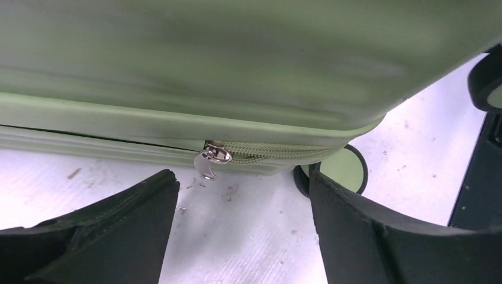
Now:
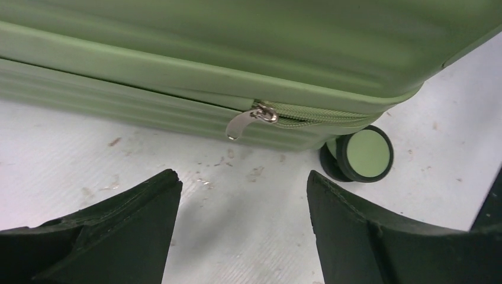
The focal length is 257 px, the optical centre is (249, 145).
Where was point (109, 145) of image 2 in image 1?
[67, 178]
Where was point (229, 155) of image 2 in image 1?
[201, 176]
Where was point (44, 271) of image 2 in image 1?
on the gripper
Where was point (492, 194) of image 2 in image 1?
[465, 187]
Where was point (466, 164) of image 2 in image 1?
[439, 159]
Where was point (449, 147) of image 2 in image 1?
[421, 144]
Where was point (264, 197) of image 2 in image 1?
[242, 216]
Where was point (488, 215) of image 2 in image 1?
[463, 208]
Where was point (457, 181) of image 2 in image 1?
[432, 177]
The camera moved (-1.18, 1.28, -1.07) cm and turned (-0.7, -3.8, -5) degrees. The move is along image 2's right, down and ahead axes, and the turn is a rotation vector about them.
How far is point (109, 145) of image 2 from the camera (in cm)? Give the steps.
In image 1: (67, 178)
Lens distortion: small
Corrected for the turn = (67, 178) rotated by (0.7, 3.8, 5) degrees = (90, 159)
Parallax in x = 90 − 109 = -19 px
Pixels from centre = 90 − 249 = -159 px
Depth = (focal length × move right − pixels from centre × move ahead) / parallax = (257 × (-1.18) − (-159) × (-1.07)) / (-19) = (-303.26 − 170.13) / (-19) = -473.39 / (-19) = 24.9 cm
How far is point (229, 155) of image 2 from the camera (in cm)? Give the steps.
In image 1: (201, 176)
Lens distortion: small
Corrected for the turn = (201, 176) rotated by (0.7, 3.8, 5) degrees = (216, 169)
Parallax in y = 169 − 155 = 14 px
Pixels from centre = 169 − 145 = 24 px
Depth = (focal length × move down − pixels from centre × move ahead) / parallax = (257 × 1.28 − 24 × (-1.07)) / 14 = (328.96 − (-25.68)) / 14 = 354.64 / 14 = 25.3 cm
